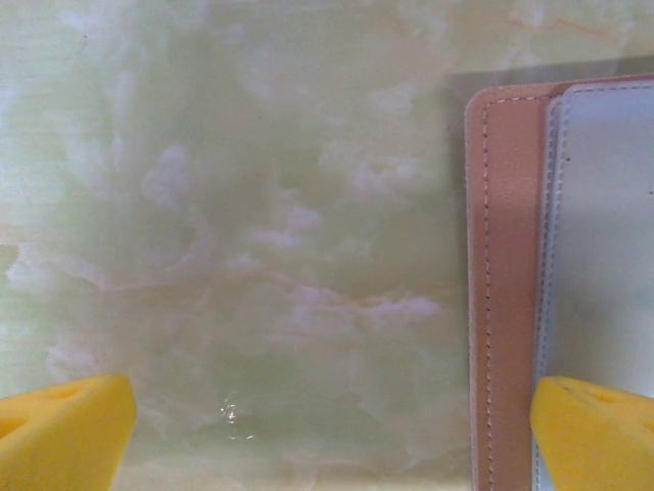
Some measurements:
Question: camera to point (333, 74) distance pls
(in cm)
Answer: 9.2

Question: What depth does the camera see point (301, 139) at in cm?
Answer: 9.3

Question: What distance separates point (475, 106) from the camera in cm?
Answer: 8.7

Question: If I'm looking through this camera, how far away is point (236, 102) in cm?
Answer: 9.3

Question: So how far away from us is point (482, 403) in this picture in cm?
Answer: 9.8

